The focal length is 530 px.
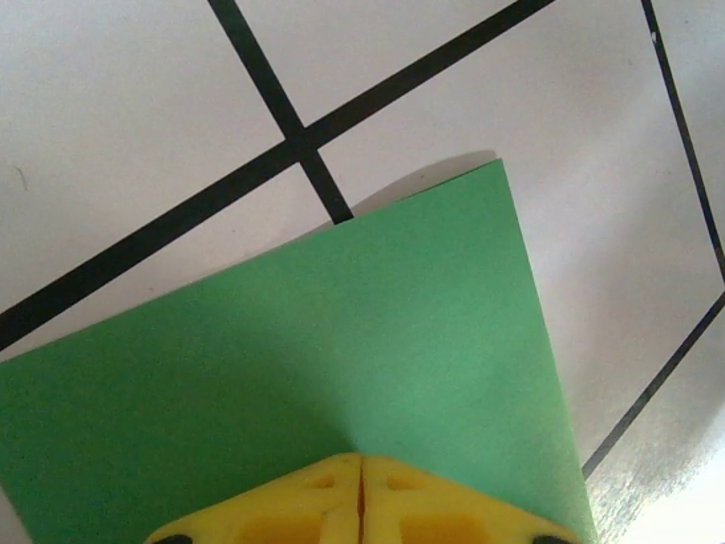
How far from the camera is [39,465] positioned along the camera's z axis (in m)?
0.068

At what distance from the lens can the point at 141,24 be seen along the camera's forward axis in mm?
73

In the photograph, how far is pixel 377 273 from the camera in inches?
3.68

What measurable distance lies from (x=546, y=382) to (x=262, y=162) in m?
0.079

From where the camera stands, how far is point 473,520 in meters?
0.069

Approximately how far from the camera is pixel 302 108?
0.086 meters

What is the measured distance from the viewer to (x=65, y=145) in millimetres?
69

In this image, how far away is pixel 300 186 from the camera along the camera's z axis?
0.283ft

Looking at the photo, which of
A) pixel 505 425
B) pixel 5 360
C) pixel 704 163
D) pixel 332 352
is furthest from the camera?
pixel 704 163

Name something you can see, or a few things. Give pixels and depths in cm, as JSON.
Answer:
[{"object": "flat green sheet", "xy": [300, 366], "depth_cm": 8.7}]

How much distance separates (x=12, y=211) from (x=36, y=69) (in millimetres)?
19

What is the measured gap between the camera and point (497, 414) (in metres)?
0.110

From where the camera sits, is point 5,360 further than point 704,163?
No

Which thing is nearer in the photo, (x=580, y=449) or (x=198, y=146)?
(x=198, y=146)

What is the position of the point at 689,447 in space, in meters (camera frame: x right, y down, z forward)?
(0.094, 0.051, 0.151)

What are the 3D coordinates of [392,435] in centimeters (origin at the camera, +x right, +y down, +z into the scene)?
(0.6, 3.1, 9.7)

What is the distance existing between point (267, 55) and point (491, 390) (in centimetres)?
7.7
